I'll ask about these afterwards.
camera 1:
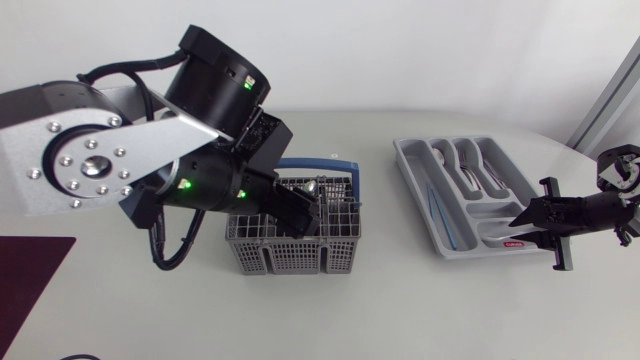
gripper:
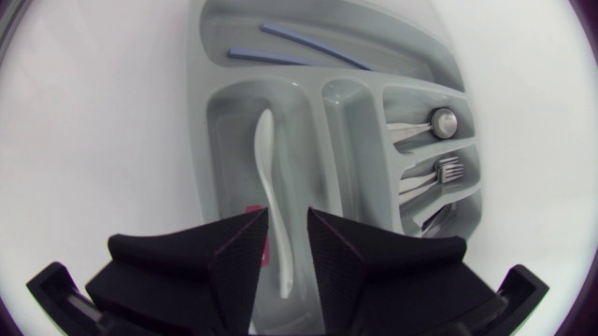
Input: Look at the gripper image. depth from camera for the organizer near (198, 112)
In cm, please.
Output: about 9.7cm
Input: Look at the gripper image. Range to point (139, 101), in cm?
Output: about 11.1cm
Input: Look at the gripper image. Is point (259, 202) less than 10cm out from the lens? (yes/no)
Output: no
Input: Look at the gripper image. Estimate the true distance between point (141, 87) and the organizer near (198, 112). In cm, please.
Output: about 6.2cm
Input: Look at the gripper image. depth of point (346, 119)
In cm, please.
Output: about 15.6cm
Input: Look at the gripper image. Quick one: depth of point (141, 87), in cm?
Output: about 11.2cm
